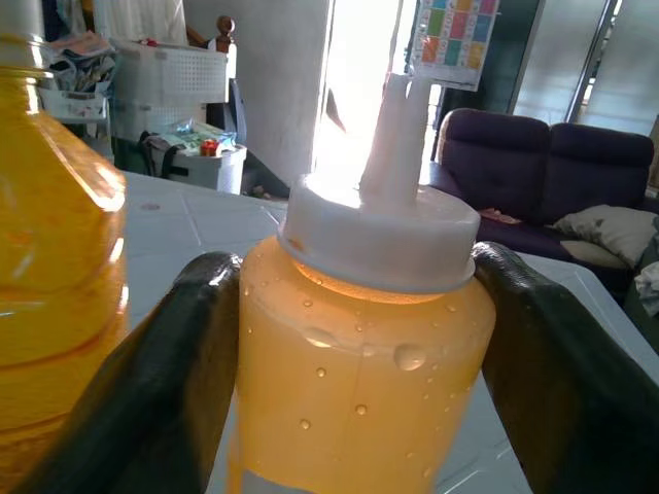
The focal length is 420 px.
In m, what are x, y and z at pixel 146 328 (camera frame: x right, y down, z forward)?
(-0.029, 0.014, 0.065)

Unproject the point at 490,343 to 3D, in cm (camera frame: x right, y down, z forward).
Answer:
(3.1, 1.9, 8.0)

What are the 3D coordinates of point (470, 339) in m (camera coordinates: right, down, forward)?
(0.024, 0.017, 0.072)

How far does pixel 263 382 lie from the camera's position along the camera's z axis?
0.076 m

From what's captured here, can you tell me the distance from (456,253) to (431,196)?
0.015 m

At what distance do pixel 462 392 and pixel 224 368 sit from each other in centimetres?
4.3

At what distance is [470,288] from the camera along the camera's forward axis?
7.8 cm

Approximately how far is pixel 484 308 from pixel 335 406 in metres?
0.032

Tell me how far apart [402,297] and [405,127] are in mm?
27

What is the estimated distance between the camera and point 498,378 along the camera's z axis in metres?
0.078

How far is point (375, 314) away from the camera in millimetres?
68

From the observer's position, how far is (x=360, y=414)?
0.239ft

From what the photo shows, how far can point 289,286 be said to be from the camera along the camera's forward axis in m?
0.072

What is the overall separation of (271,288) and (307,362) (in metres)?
0.014

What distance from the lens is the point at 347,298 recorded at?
2.72 inches

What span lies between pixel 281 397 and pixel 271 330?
0.045ft

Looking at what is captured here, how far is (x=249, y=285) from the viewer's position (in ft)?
0.249

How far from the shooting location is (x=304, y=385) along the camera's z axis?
0.071 meters
